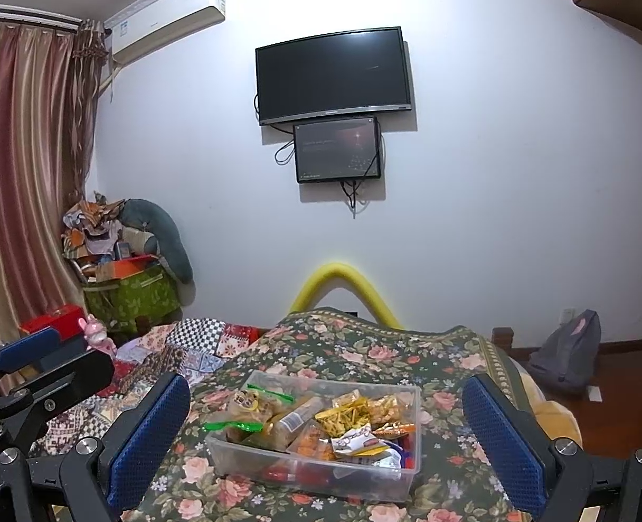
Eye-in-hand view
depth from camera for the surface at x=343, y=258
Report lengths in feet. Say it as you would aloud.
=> five feet
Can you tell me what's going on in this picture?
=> A plastic bin of packaged snacks sits on a flowery bedspread between two blue-padded grippers, in a bedroom with a screen on the wall and striped curtains.
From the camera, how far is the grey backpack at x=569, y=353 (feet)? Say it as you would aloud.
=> four feet
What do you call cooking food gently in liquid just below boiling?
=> Simmering
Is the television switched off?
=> Yes, its screen is dark.
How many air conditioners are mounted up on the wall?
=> There is one air conditioner on the wall.
